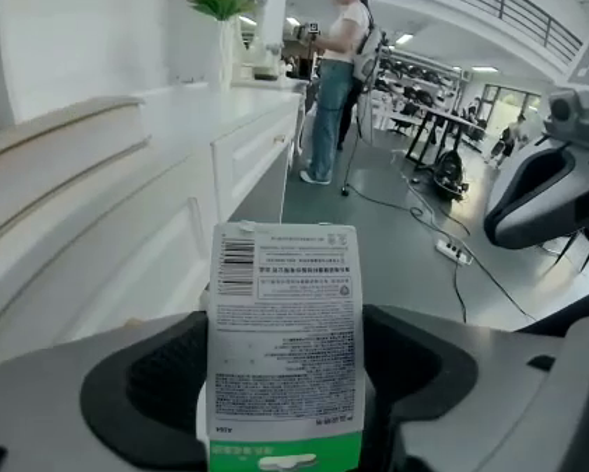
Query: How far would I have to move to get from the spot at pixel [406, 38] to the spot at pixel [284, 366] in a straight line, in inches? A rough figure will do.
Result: About 204 inches, straight-line.
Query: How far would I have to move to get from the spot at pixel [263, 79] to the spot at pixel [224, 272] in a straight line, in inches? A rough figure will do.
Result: About 59 inches, straight-line.
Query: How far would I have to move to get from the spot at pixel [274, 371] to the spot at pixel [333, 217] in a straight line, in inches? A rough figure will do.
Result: About 51 inches, straight-line.
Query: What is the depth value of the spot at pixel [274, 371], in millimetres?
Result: It's about 93 millimetres away.
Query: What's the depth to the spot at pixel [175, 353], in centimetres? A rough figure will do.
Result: The camera is 7 centimetres from the spot at pixel [175, 353].
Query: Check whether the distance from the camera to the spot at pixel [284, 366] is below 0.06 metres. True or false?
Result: false
